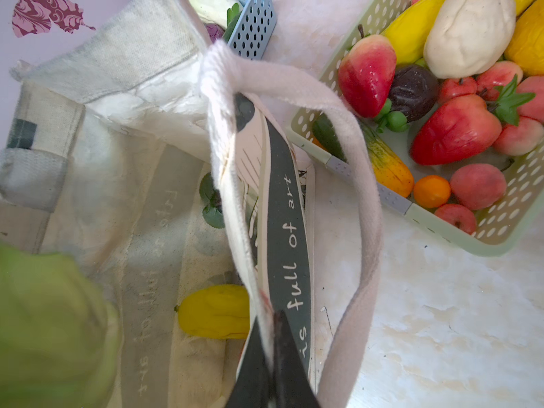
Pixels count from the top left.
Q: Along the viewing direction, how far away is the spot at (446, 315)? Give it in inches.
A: From the viewpoint of this photo, the spot at (446, 315) is 9.1 inches away.
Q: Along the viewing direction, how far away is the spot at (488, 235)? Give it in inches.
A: From the viewpoint of this photo, the spot at (488, 235) is 7.3 inches away.
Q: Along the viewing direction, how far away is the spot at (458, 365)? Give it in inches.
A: From the viewpoint of this photo, the spot at (458, 365) is 8.7 inches away.
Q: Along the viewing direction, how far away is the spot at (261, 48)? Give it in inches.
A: From the viewpoint of this photo, the spot at (261, 48) is 15.0 inches away.
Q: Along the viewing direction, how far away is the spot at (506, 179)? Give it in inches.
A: From the viewpoint of this photo, the spot at (506, 179) is 8.8 inches away.
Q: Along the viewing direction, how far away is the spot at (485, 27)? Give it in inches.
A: From the viewpoint of this photo, the spot at (485, 27) is 7.5 inches away.
